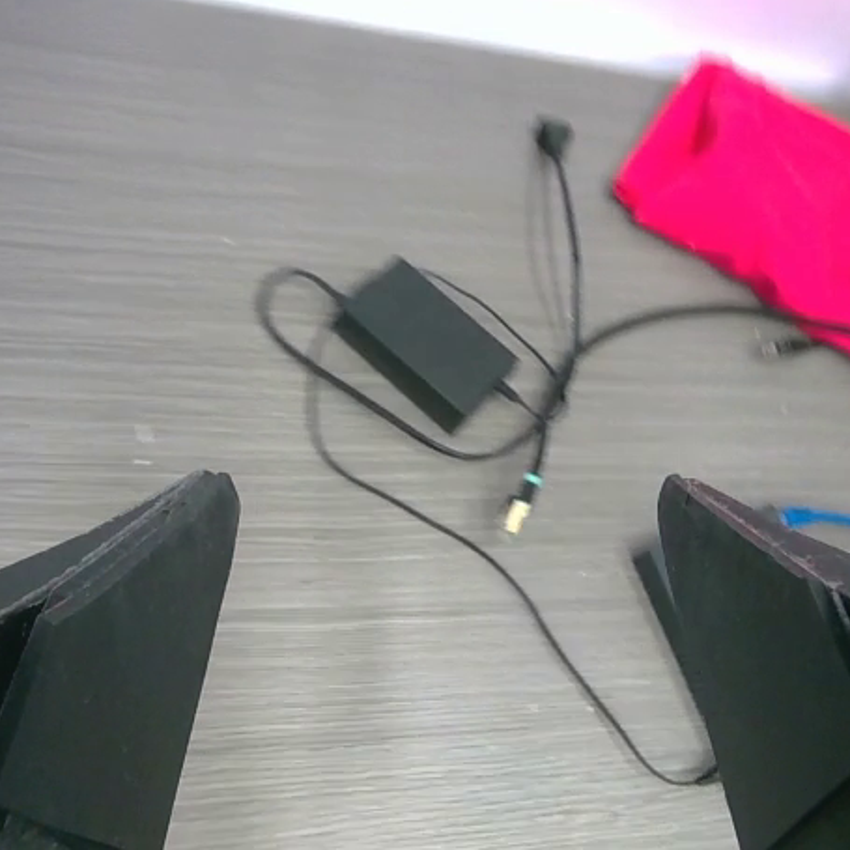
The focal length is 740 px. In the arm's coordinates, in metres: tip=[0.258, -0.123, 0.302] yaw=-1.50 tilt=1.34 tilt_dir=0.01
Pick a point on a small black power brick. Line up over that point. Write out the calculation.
Small black power brick: at (428, 346)
Where the gripper would land: (334, 663)
Gap right in the picture ≈ 0.042 m
Gap up in the picture ≈ 0.181 m
Picture right, in the arm's axes = (cos(yaw), sin(yaw)) = (cos(-1.50), sin(-1.50)) = (0.071, -0.997)
Picture up, in the arm's axes = (-sin(yaw), cos(yaw)) = (0.997, 0.071)
Move = gap right × picture right + gap up × picture up = 0.042 × (0.071, -0.997) + 0.181 × (0.997, 0.071) = (0.183, -0.029) m
Target = tip + move = (0.258, -0.123) + (0.183, -0.029) = (0.441, -0.152) m
Length of the move = √(0.183² + (-0.029)²) = 0.185 m
Lined up before the move (within 0.02 m)? 0.185 ≥ 0.02, so no
